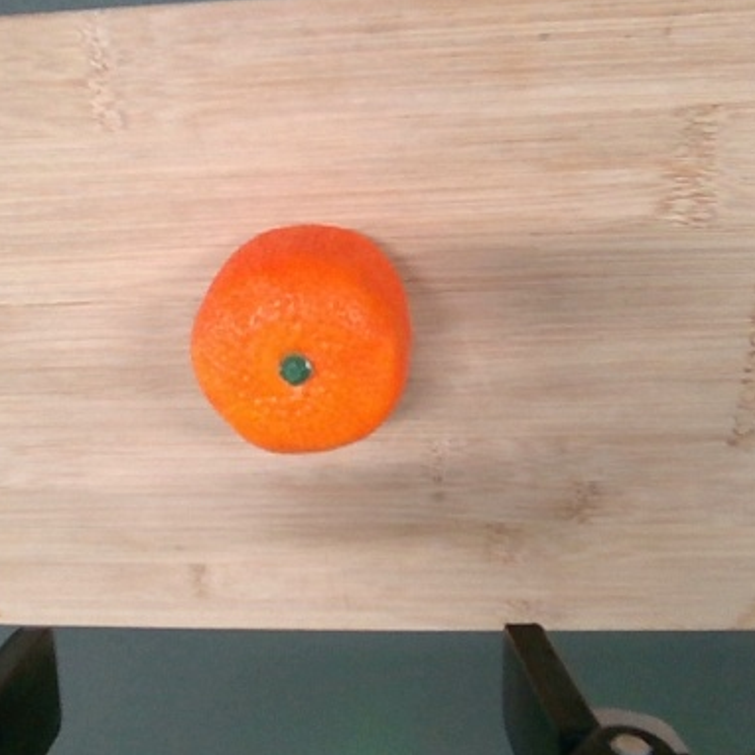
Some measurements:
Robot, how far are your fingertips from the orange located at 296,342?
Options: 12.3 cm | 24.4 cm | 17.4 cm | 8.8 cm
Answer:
8.8 cm
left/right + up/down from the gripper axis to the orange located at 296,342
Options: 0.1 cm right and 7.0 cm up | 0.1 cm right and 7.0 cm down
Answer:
0.1 cm right and 7.0 cm up
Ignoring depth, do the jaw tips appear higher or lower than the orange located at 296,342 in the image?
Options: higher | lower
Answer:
lower
